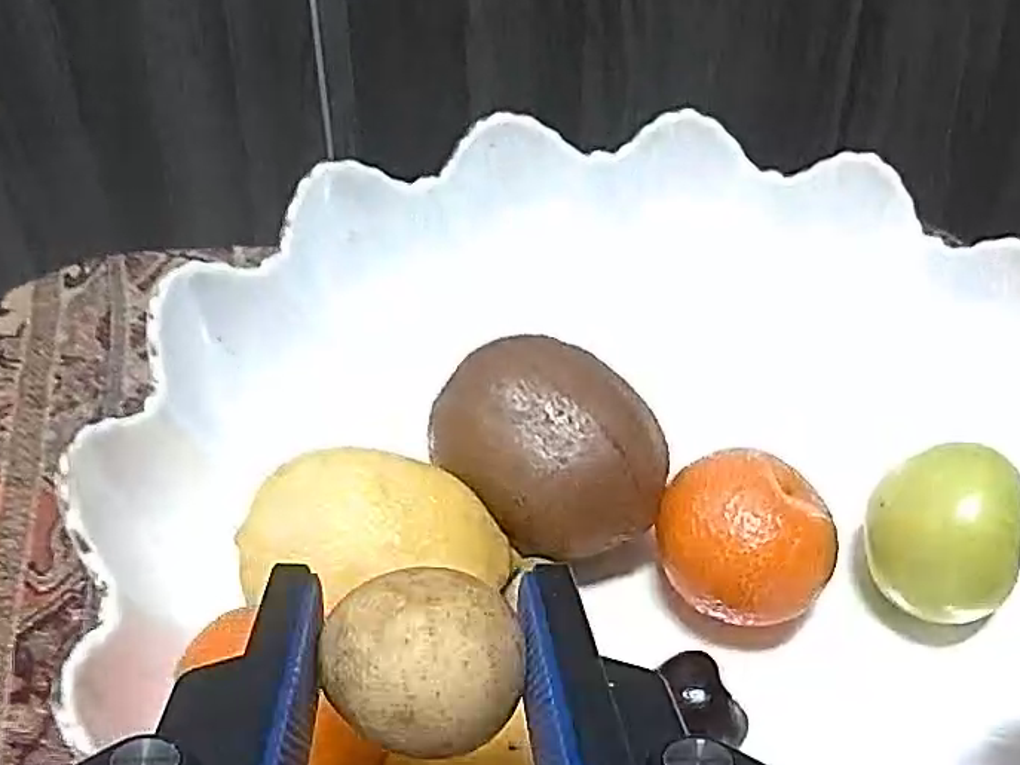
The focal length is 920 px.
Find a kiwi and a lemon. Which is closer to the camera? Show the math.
Kiwi: pixel (547, 444), depth: about 21.9 cm
Lemon: pixel (374, 514), depth: about 19.7 cm
Depths: 19.7 < 21.9
Answer: lemon
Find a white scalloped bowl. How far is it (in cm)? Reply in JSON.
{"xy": [726, 271], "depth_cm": 29.2}
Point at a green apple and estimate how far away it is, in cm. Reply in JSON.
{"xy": [946, 531], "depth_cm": 19.8}
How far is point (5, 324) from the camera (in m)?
0.342
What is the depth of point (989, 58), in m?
0.515
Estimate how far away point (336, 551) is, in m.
0.192
